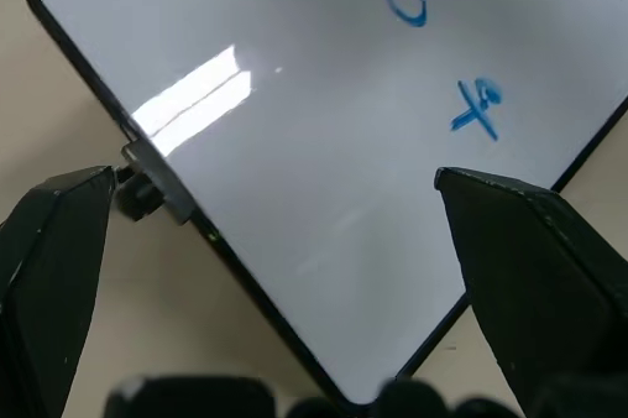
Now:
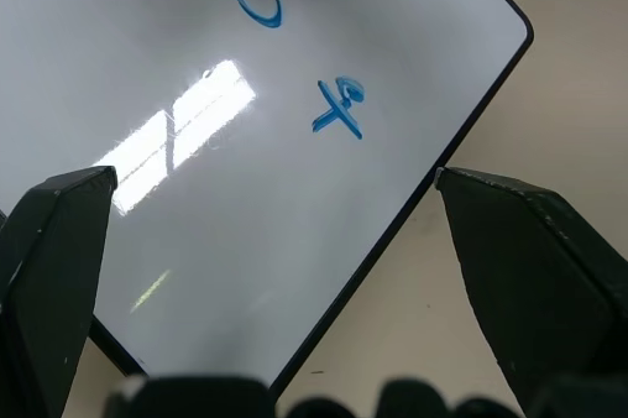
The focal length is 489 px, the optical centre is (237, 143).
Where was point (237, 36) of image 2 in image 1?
[384, 35]
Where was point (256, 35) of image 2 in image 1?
[401, 34]
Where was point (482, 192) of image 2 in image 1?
on the gripper
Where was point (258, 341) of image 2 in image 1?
[391, 322]
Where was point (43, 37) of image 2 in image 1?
[217, 32]
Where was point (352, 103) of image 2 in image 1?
[490, 104]
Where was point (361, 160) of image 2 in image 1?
[495, 160]
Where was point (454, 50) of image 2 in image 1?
[598, 53]
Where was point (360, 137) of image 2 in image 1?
[495, 139]
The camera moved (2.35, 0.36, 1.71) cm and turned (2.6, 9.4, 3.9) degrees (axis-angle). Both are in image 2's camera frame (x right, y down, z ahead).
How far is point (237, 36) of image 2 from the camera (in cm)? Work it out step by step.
In image 1: (384, 35)
Lens distortion: small
Without the rotation = (384, 35) rotated by (-2.6, -9.4, -3.9) degrees = (293, 55)
Parallax in x = 293 - 237 = 56 px
Pixels from centre = 293 - 237 = 56 px
Depth = (focal length * move right - pixels from centre * move ahead) / parallax = (489 * 2.35 - 56 * 1.71) / 56 = (1149.15 - 95.76) / 56 = 1053.39 / 56 = 18.8 cm
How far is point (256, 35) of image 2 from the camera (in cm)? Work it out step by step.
In image 1: (401, 34)
Lens distortion: small
Without the rotation = (401, 34) rotated by (-2.6, -9.4, -3.9) degrees = (308, 53)
Parallax in x = 308 - 256 = 52 px
Pixels from centre = 308 - 237 = 71 px
Depth = (focal length * move right - pixels from centre * move ahead) / parallax = (489 * 2.35 - 71 * 1.71) / 52 = (1149.15 - 121.41) / 52 = 1027.74 / 52 = 19.8 cm
